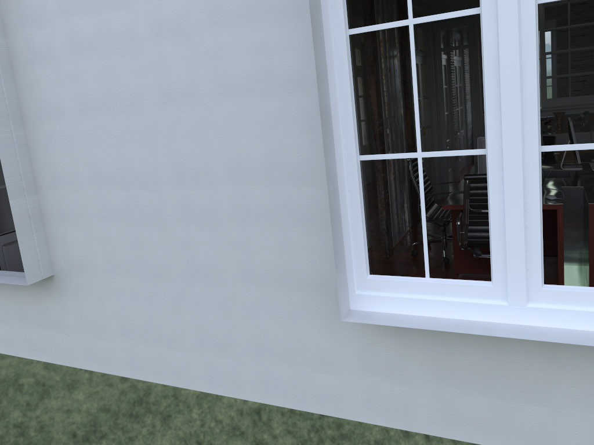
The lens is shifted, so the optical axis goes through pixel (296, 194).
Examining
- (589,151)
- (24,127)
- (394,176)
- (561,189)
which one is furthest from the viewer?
(589,151)

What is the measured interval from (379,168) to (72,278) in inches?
117

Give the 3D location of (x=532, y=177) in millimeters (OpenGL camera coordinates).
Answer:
(915, 63, -1992)

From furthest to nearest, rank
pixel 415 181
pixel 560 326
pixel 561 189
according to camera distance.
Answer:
pixel 415 181
pixel 561 189
pixel 560 326

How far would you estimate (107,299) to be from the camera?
3.37m

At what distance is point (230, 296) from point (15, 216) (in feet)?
5.08

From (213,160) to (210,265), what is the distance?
0.62 metres

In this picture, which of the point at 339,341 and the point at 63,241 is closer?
the point at 339,341

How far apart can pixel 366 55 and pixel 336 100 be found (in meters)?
2.86

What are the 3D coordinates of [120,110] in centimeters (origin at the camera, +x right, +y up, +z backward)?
(-103, 49, -299)

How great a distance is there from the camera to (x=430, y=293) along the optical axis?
2.27 metres

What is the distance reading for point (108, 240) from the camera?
3.25m

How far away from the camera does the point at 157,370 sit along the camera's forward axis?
3310 mm

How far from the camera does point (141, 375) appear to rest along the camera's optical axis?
133 inches

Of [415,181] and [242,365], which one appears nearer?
[242,365]

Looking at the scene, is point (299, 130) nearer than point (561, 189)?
Yes

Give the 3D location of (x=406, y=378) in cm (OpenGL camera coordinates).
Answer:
(54, -92, -255)

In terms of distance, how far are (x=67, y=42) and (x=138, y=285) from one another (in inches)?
60.5

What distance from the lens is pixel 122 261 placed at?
324 centimetres

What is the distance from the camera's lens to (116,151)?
121 inches

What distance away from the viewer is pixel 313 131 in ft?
8.15

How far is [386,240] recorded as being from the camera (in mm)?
5228

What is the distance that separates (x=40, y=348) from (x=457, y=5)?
651 centimetres
